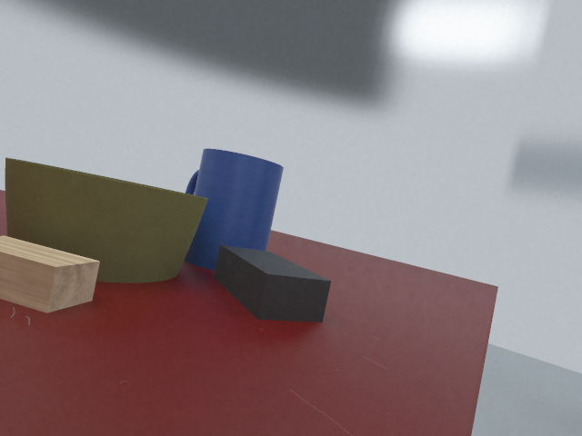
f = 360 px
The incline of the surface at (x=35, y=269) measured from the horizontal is 90°.
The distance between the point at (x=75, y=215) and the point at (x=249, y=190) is 0.156 metres.
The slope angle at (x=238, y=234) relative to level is 90°.
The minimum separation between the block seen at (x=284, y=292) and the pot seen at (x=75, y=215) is 0.023 metres.
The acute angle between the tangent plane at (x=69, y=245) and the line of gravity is 11°.
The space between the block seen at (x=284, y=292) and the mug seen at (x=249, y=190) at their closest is 0.023 metres.
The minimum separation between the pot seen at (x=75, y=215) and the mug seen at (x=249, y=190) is 0.013 metres.
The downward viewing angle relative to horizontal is 1°.
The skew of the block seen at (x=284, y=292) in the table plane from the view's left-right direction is 62°.
